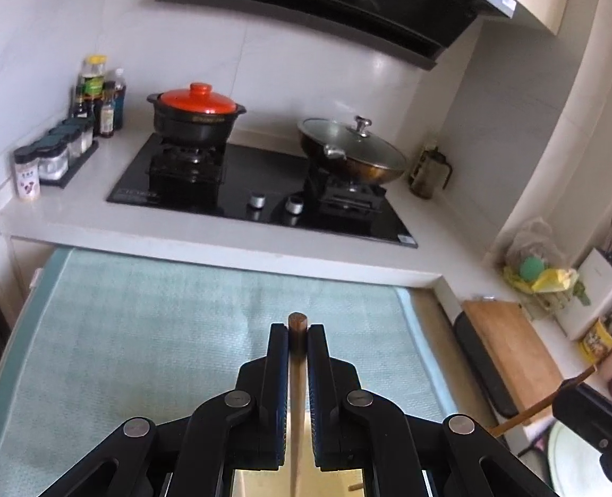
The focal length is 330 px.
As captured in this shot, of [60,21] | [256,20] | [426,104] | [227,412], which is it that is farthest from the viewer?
[426,104]

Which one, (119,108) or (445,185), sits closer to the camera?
(119,108)

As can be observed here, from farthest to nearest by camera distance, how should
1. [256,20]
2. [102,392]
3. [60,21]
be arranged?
[256,20]
[60,21]
[102,392]

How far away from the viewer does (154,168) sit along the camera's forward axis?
0.72 metres

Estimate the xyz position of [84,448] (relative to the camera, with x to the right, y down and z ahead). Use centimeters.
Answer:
(-28.3, 25.8, 29.2)

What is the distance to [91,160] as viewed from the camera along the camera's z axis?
711 millimetres

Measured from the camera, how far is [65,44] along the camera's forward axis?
0.56m

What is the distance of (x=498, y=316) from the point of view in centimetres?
65.8

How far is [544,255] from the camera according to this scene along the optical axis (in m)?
0.75

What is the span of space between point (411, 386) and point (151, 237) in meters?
0.56

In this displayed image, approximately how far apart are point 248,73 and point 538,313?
1.13 m

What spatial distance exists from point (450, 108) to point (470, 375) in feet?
3.17

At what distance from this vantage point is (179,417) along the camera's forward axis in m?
0.39

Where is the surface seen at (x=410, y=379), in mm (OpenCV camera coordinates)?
(198, 244, 560)

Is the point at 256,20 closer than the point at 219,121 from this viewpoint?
No

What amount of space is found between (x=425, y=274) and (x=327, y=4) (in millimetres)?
773

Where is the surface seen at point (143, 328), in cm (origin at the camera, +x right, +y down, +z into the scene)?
(-26.3, 13.0, 47.4)

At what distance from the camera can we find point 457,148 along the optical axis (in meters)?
1.05

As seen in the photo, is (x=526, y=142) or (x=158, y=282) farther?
(x=526, y=142)

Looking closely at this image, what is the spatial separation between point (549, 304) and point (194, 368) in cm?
90.0

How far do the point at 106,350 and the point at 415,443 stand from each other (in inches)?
19.53

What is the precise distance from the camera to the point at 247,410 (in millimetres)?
73

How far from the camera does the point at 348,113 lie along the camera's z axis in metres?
1.07
